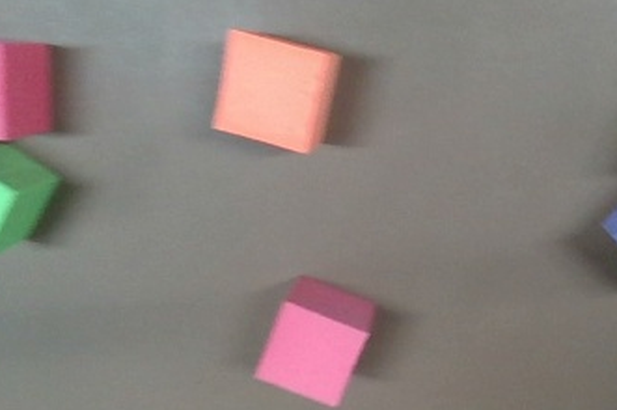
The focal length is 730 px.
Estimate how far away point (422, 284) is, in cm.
53.0
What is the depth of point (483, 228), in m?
0.516
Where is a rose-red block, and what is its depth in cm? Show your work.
Pixel: (315, 341)
Opposite edges: (297, 394), (337, 288)
Size in the image = sqrt((337 - 297)^2 + (394 - 288)^2) = 113 px
Real size ≈ 8.1 cm
Depth = focal length * real size / size in the image = 730 * 8.1 / 113 = 52.3 cm
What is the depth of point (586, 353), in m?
0.538
